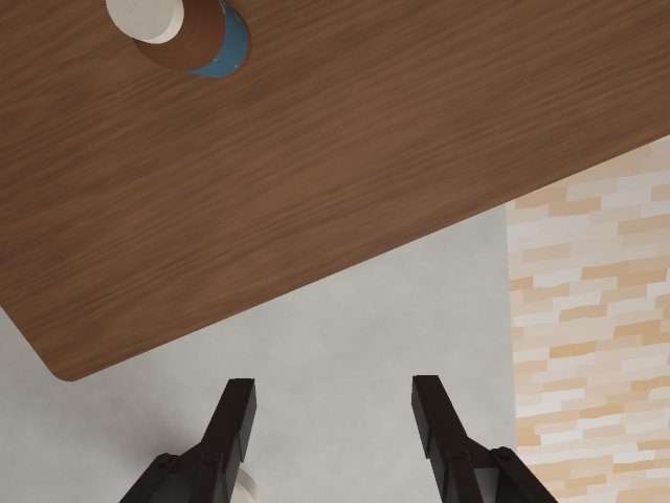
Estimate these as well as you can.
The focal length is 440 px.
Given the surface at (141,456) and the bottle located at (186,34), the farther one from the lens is the surface at (141,456).
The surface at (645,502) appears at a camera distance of 151 cm.
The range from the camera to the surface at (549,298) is 127 cm.
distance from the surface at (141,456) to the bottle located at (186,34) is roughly 40 cm
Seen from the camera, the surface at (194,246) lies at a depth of 37 cm.
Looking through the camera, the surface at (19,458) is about 44 cm away.
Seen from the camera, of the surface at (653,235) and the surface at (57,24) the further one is the surface at (653,235).
